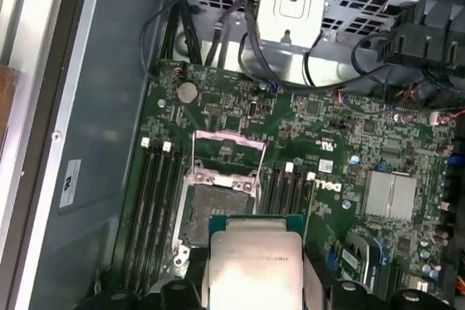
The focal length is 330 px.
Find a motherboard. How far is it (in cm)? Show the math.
Location: (231, 145)
Edges: (129, 176), (442, 183)
Span in pixels = √((442 - 129)² + (183 - 176)²) = 313 px
Real span ≈ 30.4 cm
Distance from the camera = focal length × real span / span in pixels = 330 × 30.4 / 313 = 32.1 cm
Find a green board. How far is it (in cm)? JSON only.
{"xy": [311, 135], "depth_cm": 32.2}
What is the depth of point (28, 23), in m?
0.35
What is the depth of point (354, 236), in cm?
27.7
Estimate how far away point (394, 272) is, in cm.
31.1
